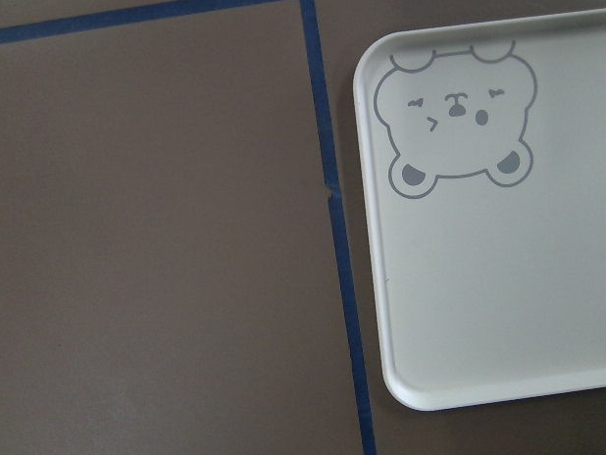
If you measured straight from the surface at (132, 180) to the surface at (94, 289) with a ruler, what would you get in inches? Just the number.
3.3
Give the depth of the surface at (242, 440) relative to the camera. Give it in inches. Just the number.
13.6
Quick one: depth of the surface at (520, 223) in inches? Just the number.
12.9
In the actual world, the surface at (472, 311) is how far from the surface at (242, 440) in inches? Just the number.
7.8
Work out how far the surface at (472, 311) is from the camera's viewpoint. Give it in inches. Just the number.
13.2
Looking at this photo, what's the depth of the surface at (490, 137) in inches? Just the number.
12.5
